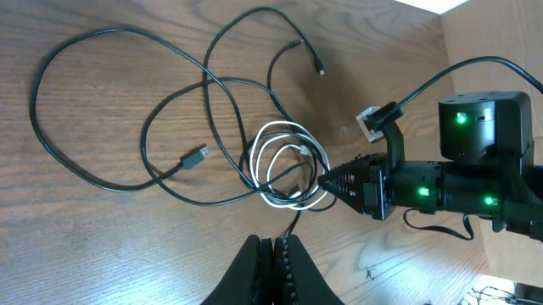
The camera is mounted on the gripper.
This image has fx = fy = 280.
<question>What distance separates pixel x=149, y=99 from the camera, in inches? Number only.</question>
<answer>13.3</answer>
<question>Estimate the depth separation of pixel x=271, y=175 relative to pixel x=81, y=168. In inches, please. Number only.</question>
<answer>5.3</answer>
<question>Tell me the distance from the camera to pixel x=203, y=38. In inches, please. Number only.</question>
<answer>15.3</answer>
<question>Which is nearer to the camera, would you say: pixel x=201, y=290 or pixel x=433, y=270?</question>
<answer>pixel x=201, y=290</answer>
<question>Estimate how far pixel x=201, y=290 lies from pixel x=433, y=270 in the physical scene. In inches, please. Number only.</question>
<answer>22.8</answer>
<question>I'd like to know the distance between pixel x=203, y=38 and pixel x=149, y=99. In inches, please. Number only.</question>
<answer>4.7</answer>
